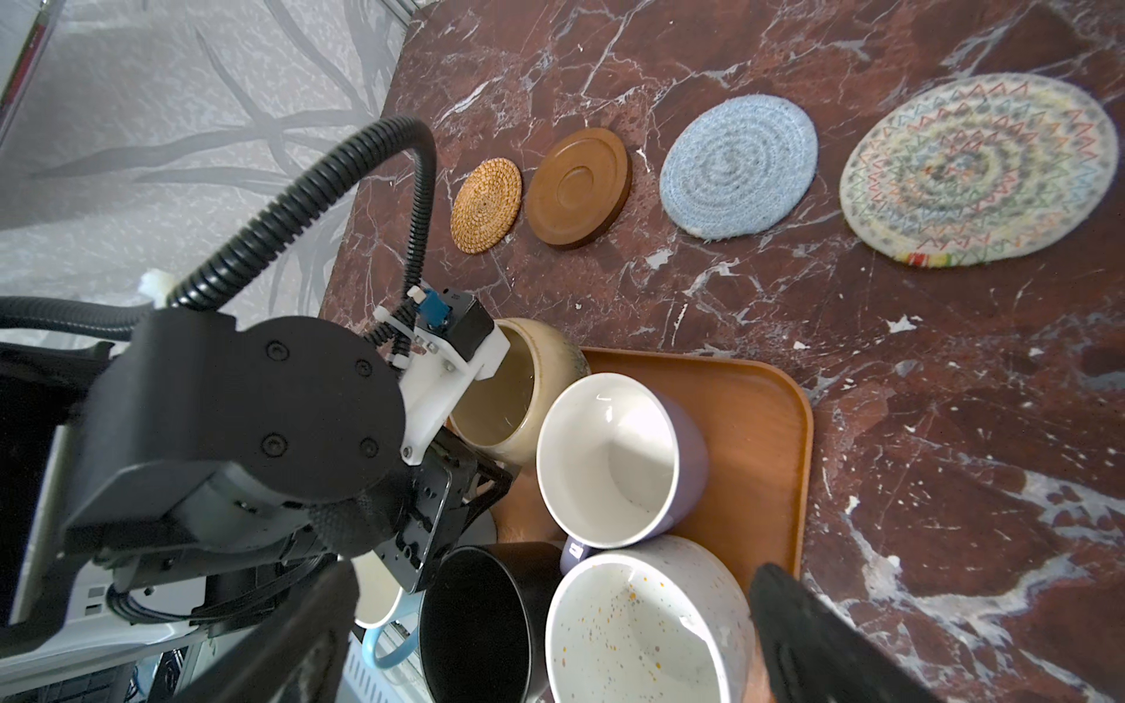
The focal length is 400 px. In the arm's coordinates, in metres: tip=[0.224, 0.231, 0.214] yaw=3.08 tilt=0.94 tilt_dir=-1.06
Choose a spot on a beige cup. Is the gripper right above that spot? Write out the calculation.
Beige cup: at (537, 374)
Spot straight below the gripper: (730, 514)
Offset right in the image ≈ -0.089 m
Offset up in the image ≈ 0.082 m
Image right, in the arm's axes = (cos(yaw), sin(yaw)) = (cos(3.08), sin(3.08)) = (-0.998, 0.062)
Image up, in the arm's axes = (-sin(yaw), cos(yaw)) = (-0.062, -0.998)
Move = offset right * image right + offset up * image up = -0.089 * (-0.998, 0.062) + 0.082 * (-0.062, -0.998) = (0.084, -0.087) m
New position = tip + move = (0.224, 0.231) + (0.084, -0.087) = (0.308, 0.144) m
Distance to move = sqrt(0.084^2 + (-0.087)^2) = 0.121 m
Lined up (within 0.02 m)? 0.121 >= 0.02, so no
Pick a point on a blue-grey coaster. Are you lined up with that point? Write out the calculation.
Blue-grey coaster: at (740, 164)
Spot straight below the gripper: (730, 514)
Offset right in the image ≈ 0.036 m
Offset up in the image ≈ 0.228 m
Image right, in the arm's axes = (cos(yaw), sin(yaw)) = (cos(3.08), sin(3.08)) = (-0.998, 0.062)
Image up, in the arm's axes = (-sin(yaw), cos(yaw)) = (-0.062, -0.998)
Move = offset right * image right + offset up * image up = 0.036 * (-0.998, 0.062) + 0.228 * (-0.062, -0.998) = (-0.050, -0.225) m
New position = tip + move = (0.224, 0.231) + (-0.050, -0.225) = (0.174, 0.006) m
Distance to move = sqrt((-0.050)^2 + (-0.225)^2) = 0.230 m
Lined up (within 0.02 m)? 0.230 >= 0.02, so no
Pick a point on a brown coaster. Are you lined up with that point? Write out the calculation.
Brown coaster: at (583, 177)
Spot straight below the gripper: (730, 514)
Offset right in the image ≈ -0.093 m
Offset up in the image ≈ 0.276 m
Image right, in the arm's axes = (cos(yaw), sin(yaw)) = (cos(3.08), sin(3.08)) = (-0.998, 0.062)
Image up, in the arm's axes = (-sin(yaw), cos(yaw)) = (-0.062, -0.998)
Move = offset right * image right + offset up * image up = -0.093 * (-0.998, 0.062) + 0.276 * (-0.062, -0.998) = (0.076, -0.281) m
New position = tip + move = (0.224, 0.231) + (0.076, -0.281) = (0.300, -0.050) m
Distance to move = sqrt(0.076^2 + (-0.281)^2) = 0.291 m
Lined up (within 0.02 m)? 0.291 >= 0.02, so no
